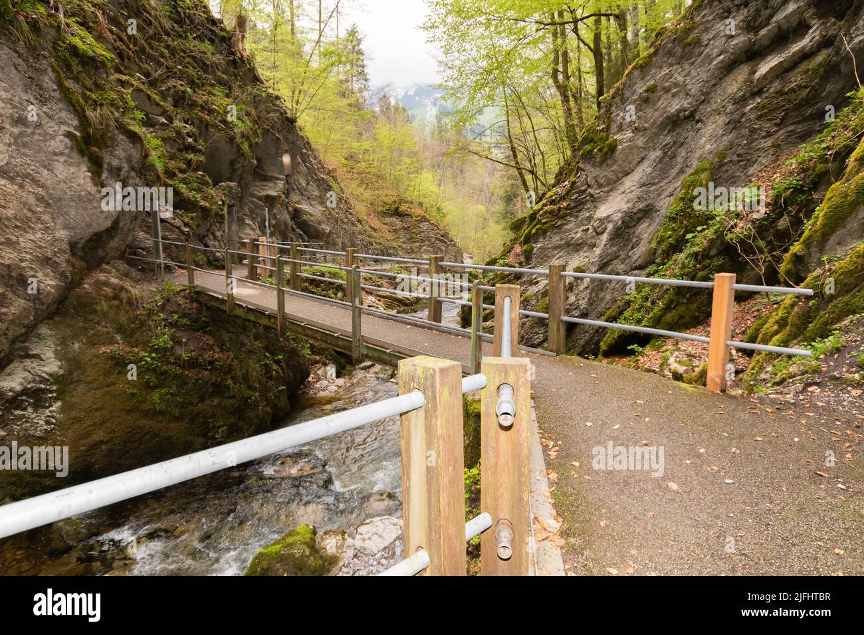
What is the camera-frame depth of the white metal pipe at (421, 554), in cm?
133.7
